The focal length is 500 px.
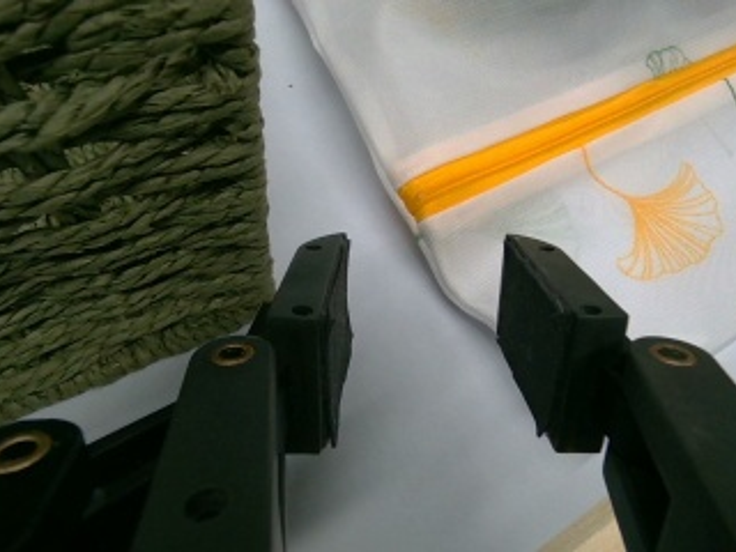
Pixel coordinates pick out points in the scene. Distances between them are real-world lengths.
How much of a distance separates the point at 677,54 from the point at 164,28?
22.7cm

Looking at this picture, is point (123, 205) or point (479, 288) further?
point (479, 288)

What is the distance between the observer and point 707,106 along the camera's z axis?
0.666ft

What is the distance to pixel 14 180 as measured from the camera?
7.3cm

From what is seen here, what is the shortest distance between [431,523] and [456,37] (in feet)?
0.57

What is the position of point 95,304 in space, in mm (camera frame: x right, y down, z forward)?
(-58, 6, 109)

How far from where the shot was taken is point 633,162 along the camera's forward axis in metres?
0.18

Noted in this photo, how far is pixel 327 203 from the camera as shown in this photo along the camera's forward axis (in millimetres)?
165

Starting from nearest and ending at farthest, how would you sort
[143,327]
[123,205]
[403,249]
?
[123,205], [143,327], [403,249]

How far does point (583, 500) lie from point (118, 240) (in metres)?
0.13

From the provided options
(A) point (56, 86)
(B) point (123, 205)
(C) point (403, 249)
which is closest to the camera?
(A) point (56, 86)

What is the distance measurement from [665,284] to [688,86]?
101 millimetres

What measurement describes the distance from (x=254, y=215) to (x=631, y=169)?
0.15 m

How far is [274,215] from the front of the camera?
0.16 m

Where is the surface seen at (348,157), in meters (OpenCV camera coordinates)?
(-0.007, -0.041, 0.175)

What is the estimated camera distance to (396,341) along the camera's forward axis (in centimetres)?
14.5

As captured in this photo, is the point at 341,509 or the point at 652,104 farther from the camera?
the point at 652,104

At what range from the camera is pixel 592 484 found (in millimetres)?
129

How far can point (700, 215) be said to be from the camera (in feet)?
0.58

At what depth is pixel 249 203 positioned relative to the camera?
0.322ft

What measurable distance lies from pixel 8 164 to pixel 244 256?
5.0cm

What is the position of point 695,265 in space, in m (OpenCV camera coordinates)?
(0.113, -0.004, 0.166)

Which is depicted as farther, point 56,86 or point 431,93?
point 431,93
